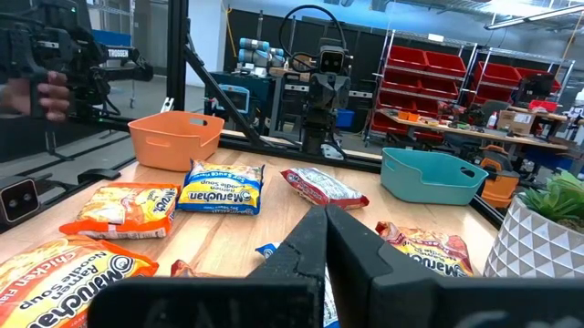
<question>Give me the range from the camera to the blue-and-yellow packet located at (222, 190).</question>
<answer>About 45.1 cm</answer>
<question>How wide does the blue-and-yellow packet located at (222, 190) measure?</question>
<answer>About 11.6 cm</answer>
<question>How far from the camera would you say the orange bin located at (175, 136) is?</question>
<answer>About 53.9 cm</answer>
